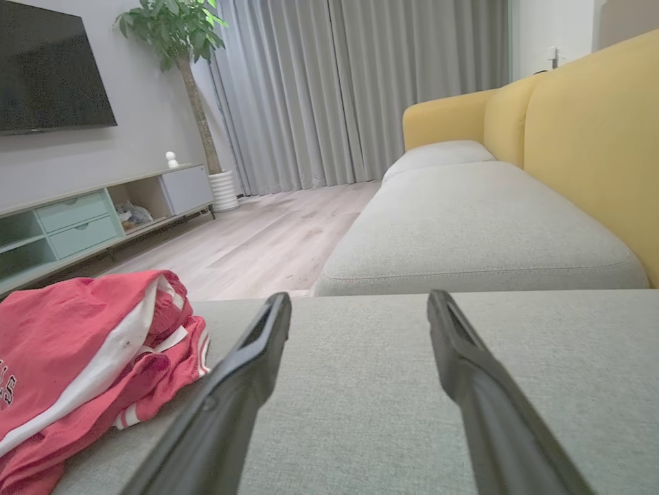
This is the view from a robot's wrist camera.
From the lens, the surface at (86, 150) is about 2.464 m away.
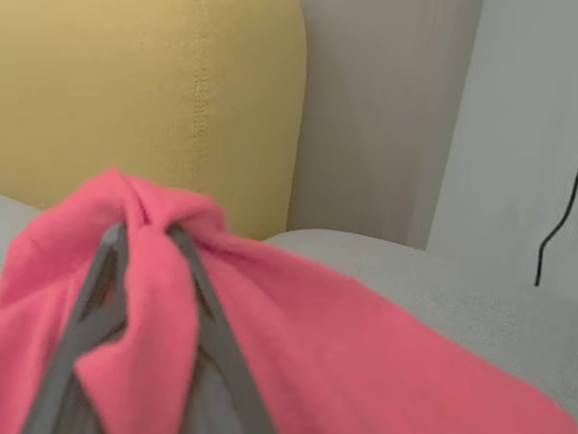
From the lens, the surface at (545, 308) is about 0.565 m away.
